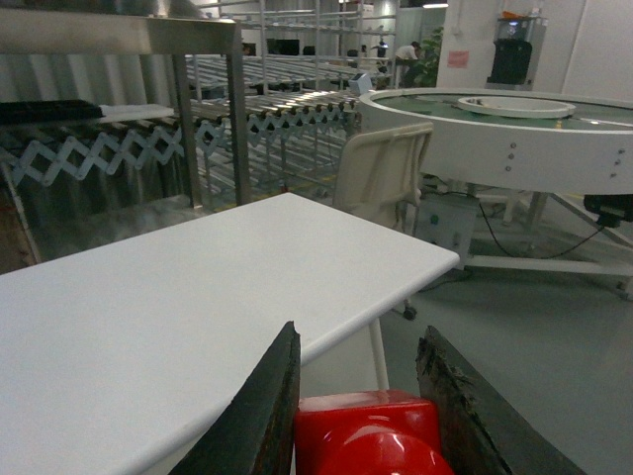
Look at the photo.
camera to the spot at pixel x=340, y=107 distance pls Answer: Close to 2.465 metres.
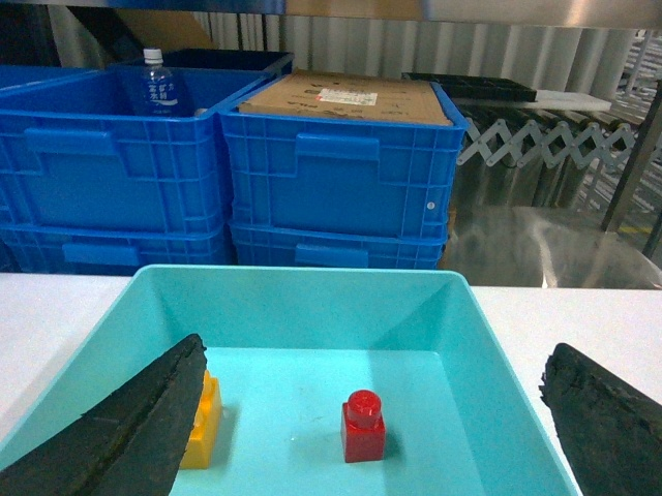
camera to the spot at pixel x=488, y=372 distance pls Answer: Close to 0.321 metres.
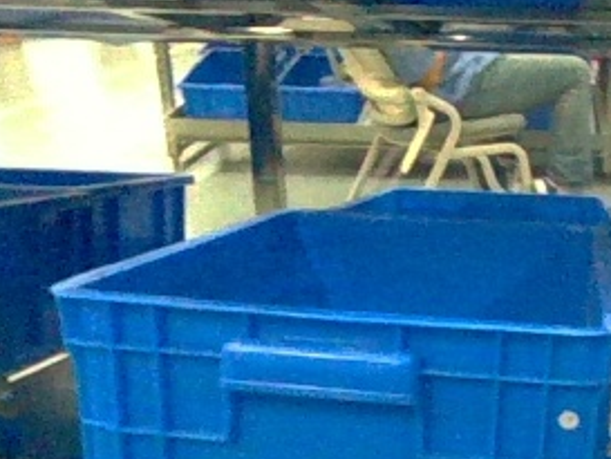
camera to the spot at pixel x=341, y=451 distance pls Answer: Close to 0.503 metres.
